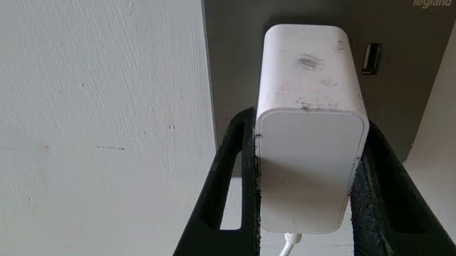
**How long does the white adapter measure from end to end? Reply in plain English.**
2.7 inches or so.

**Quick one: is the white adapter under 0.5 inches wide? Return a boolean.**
false

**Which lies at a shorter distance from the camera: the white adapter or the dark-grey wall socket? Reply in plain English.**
The white adapter, I think.

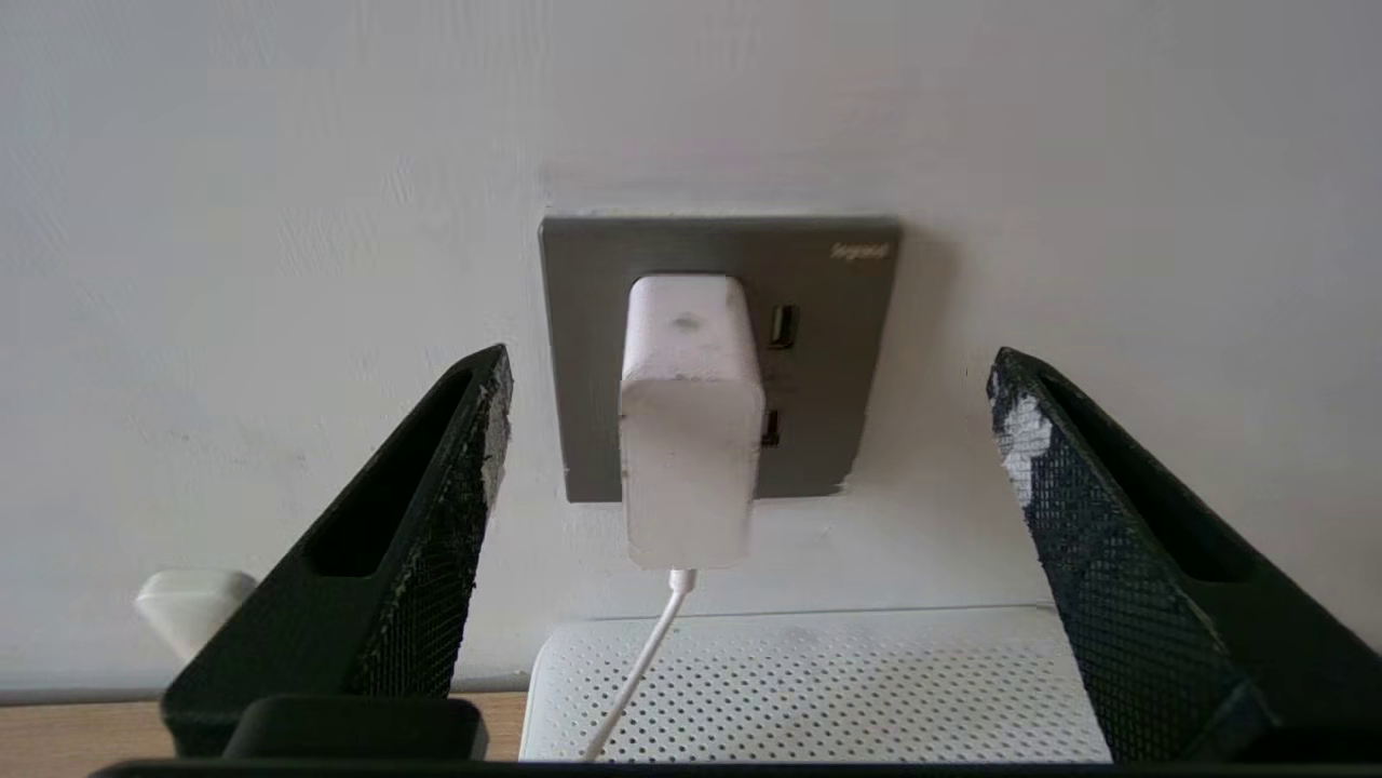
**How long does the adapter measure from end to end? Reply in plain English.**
2.6 inches or so.

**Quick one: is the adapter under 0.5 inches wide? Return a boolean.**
false

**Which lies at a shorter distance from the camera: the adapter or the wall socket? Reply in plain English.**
The adapter, I think.

